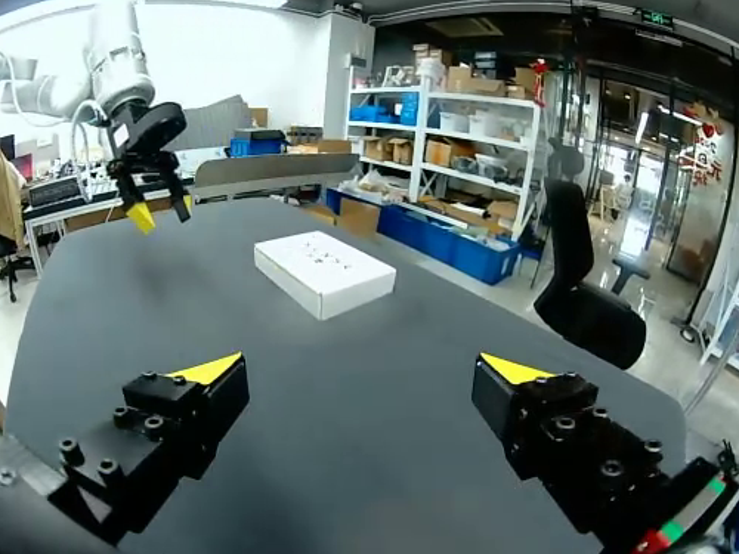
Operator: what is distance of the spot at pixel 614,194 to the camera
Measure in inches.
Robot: Depth: 156.3 in.
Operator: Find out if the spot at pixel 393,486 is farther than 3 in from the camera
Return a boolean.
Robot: True
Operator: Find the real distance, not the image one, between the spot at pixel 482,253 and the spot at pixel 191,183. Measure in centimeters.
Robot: Straight line: 196.5 cm.
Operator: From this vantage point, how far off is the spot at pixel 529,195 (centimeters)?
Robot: Its depth is about 224.8 cm.
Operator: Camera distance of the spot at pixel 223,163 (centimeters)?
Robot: 170.0 cm from the camera.
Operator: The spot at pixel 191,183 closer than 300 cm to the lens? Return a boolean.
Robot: True
